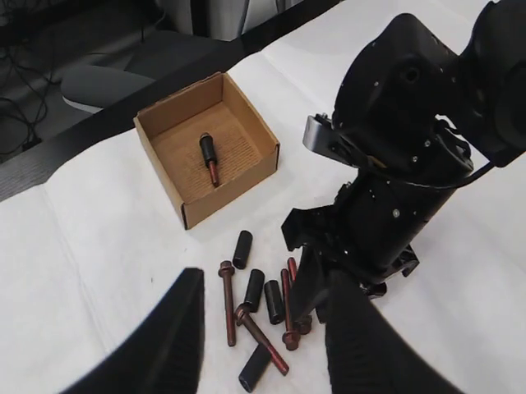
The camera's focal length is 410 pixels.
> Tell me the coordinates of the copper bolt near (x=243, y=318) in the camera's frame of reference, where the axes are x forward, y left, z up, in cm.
(37.3, 1.8, -12.6)
